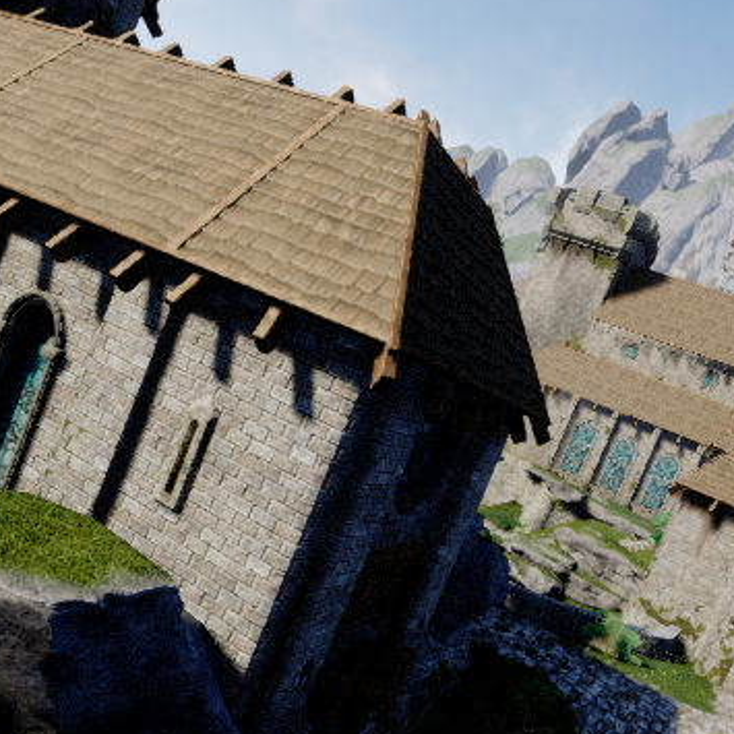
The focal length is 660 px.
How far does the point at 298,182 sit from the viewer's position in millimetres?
9646

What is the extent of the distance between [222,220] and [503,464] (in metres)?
39.4

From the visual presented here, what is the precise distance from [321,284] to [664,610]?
73.8 ft

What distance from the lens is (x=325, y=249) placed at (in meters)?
8.58

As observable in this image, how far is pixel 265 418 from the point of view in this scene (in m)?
8.60

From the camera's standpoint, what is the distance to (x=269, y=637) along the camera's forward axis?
824cm

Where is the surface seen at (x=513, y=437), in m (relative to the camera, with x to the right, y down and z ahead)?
(2.77, 1.31, 11.98)

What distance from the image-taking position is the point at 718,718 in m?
16.8

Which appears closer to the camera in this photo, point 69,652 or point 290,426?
point 69,652

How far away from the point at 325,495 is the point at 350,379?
1.45 meters

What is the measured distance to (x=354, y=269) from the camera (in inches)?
325

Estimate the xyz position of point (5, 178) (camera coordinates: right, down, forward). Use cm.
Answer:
(-511, -263, 1103)

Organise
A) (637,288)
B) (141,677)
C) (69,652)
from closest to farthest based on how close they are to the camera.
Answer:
(69,652), (141,677), (637,288)

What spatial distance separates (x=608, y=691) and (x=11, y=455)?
49.0ft

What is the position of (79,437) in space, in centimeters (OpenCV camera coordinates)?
(-385, 103, 982)

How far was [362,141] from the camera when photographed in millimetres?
10055

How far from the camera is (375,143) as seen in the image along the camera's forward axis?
32.8ft

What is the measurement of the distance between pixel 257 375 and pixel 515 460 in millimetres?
39535

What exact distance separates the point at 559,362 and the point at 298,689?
134ft

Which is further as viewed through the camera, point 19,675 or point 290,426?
point 290,426

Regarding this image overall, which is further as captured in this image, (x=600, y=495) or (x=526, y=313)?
(x=526, y=313)

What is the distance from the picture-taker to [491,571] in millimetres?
15412

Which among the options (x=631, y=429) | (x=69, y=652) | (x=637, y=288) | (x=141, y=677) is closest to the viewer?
(x=69, y=652)
